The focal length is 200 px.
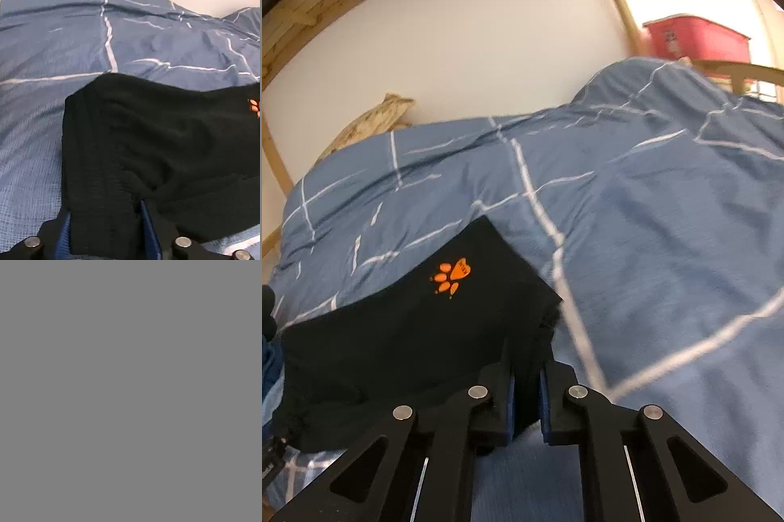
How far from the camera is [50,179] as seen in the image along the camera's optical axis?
14.5cm

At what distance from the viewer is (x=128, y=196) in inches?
4.43

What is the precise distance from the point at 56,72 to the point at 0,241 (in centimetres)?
24.5

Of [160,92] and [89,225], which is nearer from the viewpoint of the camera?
[89,225]

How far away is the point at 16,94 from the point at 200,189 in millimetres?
246

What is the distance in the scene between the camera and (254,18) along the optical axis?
2.549 feet

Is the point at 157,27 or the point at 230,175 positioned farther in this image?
the point at 157,27

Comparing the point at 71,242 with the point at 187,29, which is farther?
the point at 187,29

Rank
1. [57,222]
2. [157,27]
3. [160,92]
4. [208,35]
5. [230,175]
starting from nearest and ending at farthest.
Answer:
[57,222] → [230,175] → [160,92] → [208,35] → [157,27]

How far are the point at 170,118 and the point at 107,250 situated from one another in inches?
4.88

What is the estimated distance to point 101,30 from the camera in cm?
39.7

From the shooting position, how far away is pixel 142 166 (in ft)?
0.464

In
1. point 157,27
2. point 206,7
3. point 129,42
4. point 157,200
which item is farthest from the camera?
point 206,7

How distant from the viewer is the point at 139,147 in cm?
15.1

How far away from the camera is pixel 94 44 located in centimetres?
33.9

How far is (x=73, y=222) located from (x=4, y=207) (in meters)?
0.062

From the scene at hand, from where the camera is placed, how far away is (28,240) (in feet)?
0.224

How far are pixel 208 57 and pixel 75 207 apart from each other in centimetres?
37.9

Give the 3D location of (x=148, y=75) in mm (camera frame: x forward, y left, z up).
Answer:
(284, -27, 78)

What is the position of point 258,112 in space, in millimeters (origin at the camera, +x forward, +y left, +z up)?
(232, -172, 27)

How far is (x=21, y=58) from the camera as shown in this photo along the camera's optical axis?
29.2 cm

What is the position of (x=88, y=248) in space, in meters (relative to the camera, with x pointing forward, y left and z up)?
(0.093, 0.021, -0.062)

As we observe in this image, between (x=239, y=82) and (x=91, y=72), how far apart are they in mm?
250
